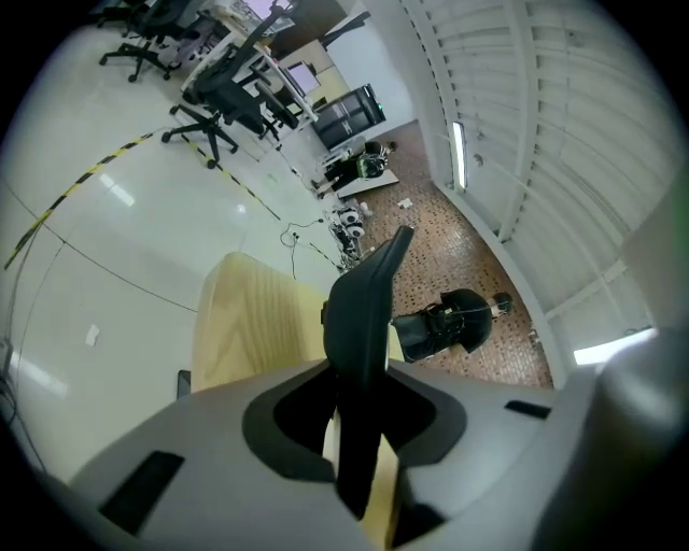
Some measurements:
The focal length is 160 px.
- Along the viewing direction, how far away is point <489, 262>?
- 2.26 m
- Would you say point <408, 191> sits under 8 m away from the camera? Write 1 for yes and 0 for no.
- 1
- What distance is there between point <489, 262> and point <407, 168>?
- 3.65 m
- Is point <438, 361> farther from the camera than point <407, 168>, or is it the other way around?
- point <407, 168>
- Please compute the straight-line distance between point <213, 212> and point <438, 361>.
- 2.99 m
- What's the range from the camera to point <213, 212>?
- 0.81 m
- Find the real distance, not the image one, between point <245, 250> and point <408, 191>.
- 4.18 m
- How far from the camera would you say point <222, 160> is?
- 0.94 m
